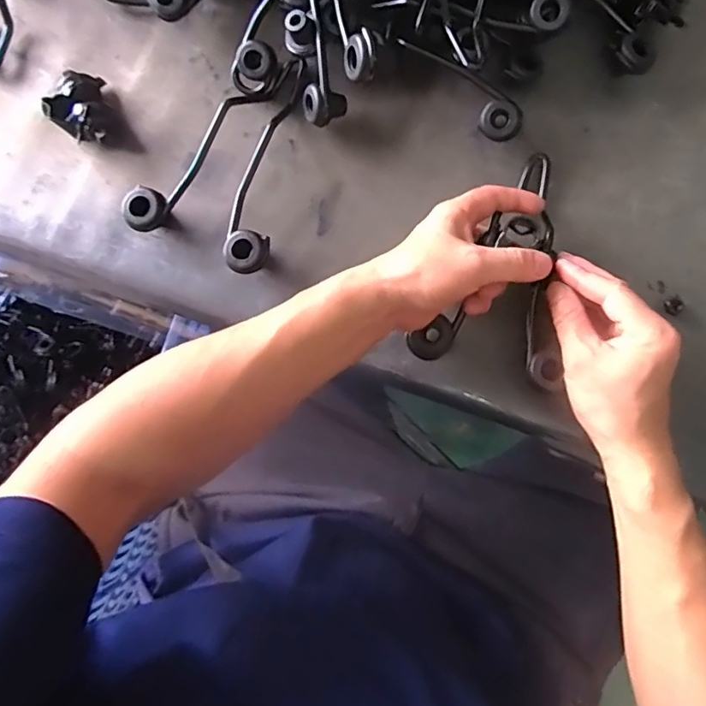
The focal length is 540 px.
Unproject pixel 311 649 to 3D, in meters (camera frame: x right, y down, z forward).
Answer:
(-0.022, 0.173, 0.366)

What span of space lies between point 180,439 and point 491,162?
0.32 m

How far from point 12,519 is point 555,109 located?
0.47 m

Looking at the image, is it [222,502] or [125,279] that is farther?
[222,502]

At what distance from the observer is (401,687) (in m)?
0.37

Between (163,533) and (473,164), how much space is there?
0.41 m

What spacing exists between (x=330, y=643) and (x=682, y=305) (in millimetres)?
354

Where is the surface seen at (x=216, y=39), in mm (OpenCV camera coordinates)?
(-125, -291, 467)

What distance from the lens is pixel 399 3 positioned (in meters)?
0.40

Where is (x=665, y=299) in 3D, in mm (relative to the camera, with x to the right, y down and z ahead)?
(256, -46, 413)

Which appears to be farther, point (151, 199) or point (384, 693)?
point (151, 199)

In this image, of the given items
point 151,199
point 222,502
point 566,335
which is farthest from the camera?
point 222,502

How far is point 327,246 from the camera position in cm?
44.7

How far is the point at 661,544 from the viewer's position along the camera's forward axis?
0.32 meters

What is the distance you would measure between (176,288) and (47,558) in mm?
216

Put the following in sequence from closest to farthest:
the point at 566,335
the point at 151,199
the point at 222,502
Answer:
the point at 566,335
the point at 151,199
the point at 222,502

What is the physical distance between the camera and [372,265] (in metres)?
0.35

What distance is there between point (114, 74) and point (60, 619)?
42.3 cm

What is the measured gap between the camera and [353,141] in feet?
1.47

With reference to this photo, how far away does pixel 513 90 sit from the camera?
0.44 metres

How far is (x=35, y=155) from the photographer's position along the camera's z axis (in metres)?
0.48

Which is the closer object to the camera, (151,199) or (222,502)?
(151,199)

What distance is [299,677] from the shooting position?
1.138 ft
